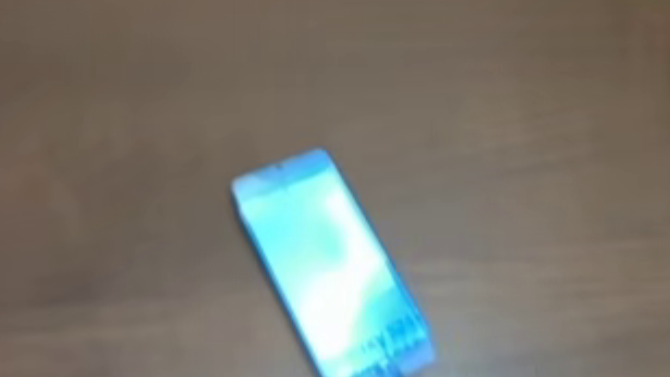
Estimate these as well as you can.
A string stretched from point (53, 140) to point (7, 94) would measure 52 mm.
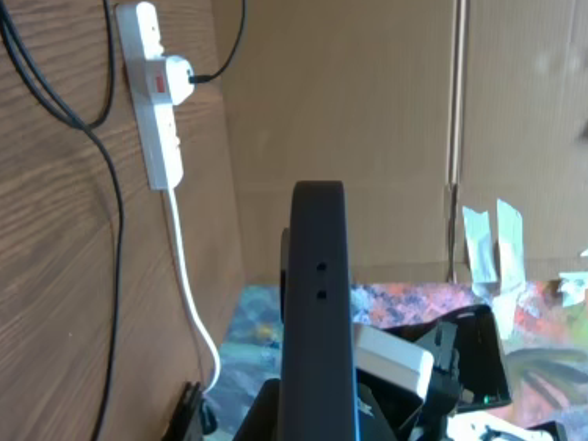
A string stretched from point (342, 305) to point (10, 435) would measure 368 mm.
